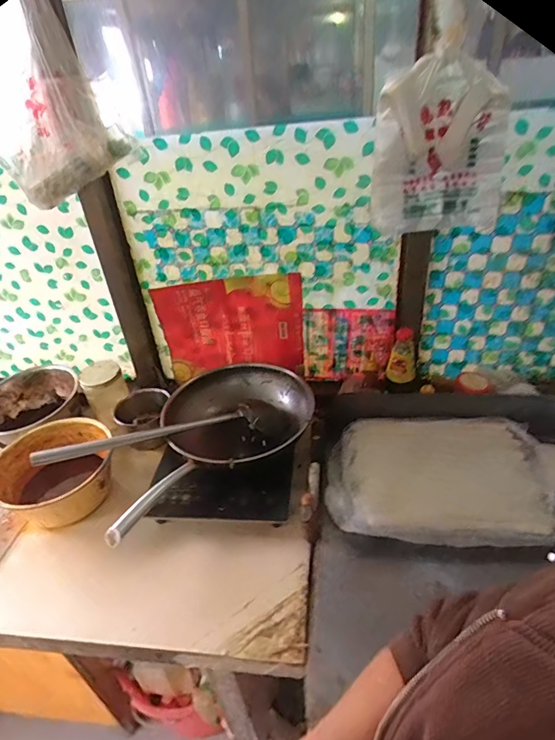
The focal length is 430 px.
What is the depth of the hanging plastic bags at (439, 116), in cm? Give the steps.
Opposite edges: (454, 24), (440, 231)
Actual span ≈ 36.0 cm
Span in pixels = √((454 - 440)² + (231 - 24)²) = 207 px
Depth = focal length · actual span / span in pixels = 430 · 36.0 / 207 = 74.8 cm
